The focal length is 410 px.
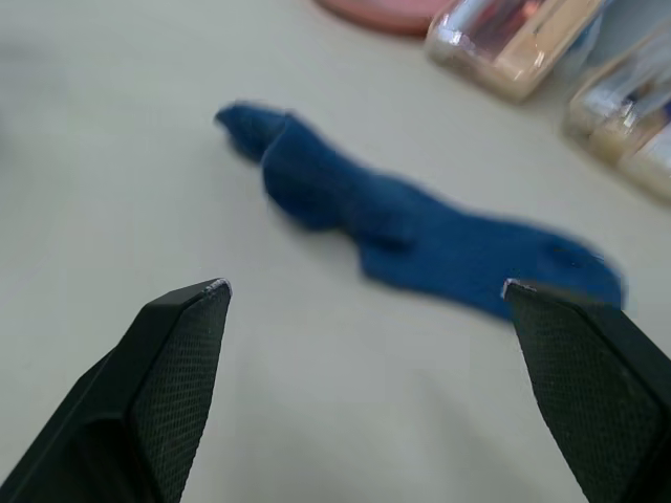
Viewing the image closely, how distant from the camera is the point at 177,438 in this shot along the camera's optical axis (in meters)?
0.070

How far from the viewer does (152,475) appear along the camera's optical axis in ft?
0.202

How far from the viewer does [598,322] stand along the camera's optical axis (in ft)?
0.229

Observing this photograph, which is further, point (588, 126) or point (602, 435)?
point (588, 126)

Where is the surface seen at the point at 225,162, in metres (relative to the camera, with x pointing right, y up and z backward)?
(-0.064, 0.053, -0.243)

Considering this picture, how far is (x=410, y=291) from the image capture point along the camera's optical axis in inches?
8.27

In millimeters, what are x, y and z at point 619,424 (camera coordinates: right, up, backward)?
(44, -27, -62)

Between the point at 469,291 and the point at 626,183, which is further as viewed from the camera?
the point at 626,183

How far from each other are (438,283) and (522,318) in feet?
0.385

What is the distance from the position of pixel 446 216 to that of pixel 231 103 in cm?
16.5

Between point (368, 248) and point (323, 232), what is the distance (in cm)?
2.7

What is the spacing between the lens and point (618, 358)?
6.3cm

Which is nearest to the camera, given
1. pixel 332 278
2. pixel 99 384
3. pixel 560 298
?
pixel 99 384

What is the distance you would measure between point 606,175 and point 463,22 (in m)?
0.193

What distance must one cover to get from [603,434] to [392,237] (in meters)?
0.152

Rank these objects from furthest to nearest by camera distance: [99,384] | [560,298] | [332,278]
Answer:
[332,278] → [560,298] → [99,384]

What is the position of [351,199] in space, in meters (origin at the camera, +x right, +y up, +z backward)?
(0.009, 0.026, -0.203)

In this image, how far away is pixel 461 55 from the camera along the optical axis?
0.388 meters

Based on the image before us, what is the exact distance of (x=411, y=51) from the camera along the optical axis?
1.350ft

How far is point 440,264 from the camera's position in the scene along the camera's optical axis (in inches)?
8.65

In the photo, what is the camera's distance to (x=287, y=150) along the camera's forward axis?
7.29 inches

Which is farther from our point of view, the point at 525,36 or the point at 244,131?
the point at 525,36

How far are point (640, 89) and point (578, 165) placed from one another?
8.7cm
